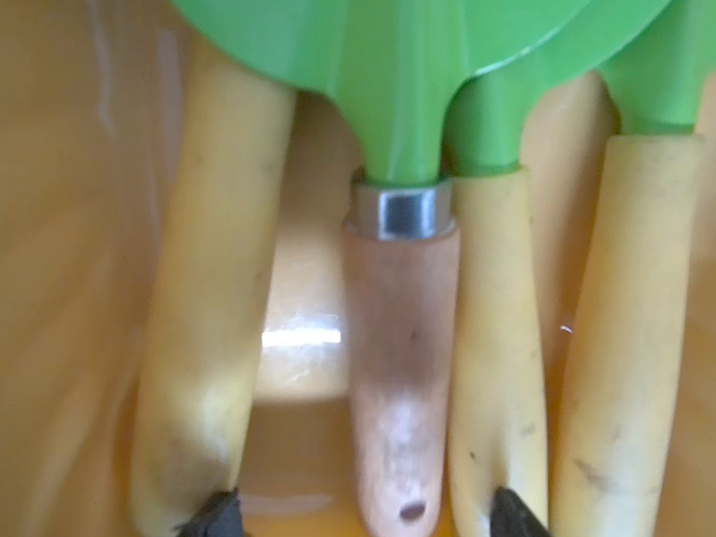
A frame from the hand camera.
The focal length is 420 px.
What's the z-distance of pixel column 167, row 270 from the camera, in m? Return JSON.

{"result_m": 0.078}

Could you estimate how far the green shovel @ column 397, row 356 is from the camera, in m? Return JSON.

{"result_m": 0.077}

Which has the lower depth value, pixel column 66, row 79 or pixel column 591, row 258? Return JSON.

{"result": "pixel column 66, row 79"}

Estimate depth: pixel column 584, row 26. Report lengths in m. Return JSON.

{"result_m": 0.069}

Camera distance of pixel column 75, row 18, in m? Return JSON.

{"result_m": 0.071}

